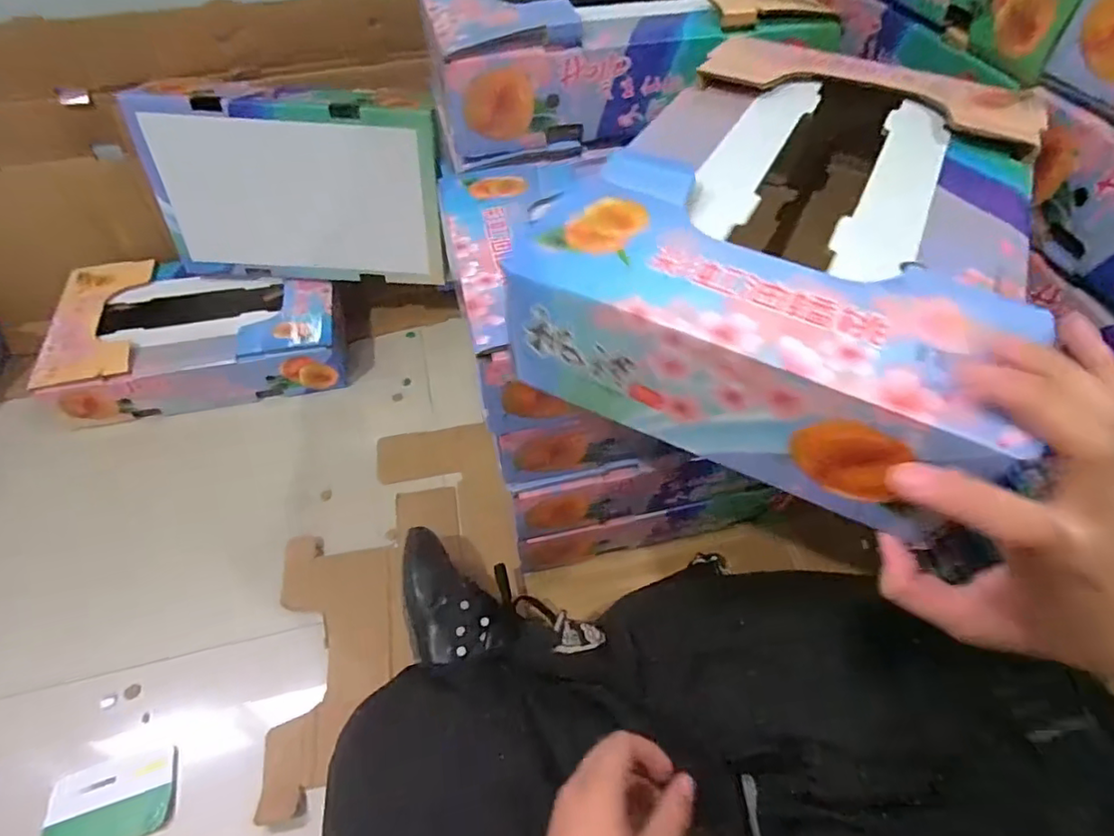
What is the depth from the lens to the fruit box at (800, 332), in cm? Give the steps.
Opposite edges: (516, 231), (1043, 446)
Physical span parallel to the image plane: about 37.6 cm
Span in pixels = sqrt((1043 - 516)^2 + (446 - 231)^2) = 569 px
Focal length: about 590 px
Distance from the camera = focal length * physical span / span in pixels = 590 * 37.6 / 569 = 39.0 cm
